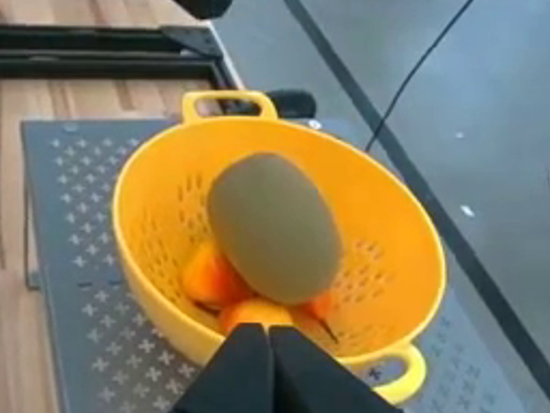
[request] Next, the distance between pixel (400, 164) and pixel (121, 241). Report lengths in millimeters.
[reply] 2071 mm
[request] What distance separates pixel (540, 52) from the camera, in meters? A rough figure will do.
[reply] 3.17 m
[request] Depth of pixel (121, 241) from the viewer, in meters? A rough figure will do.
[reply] 0.28 m
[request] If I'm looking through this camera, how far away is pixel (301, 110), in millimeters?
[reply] 738 mm
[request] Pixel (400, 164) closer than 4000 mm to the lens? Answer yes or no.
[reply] yes
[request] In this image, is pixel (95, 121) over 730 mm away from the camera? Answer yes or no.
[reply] no
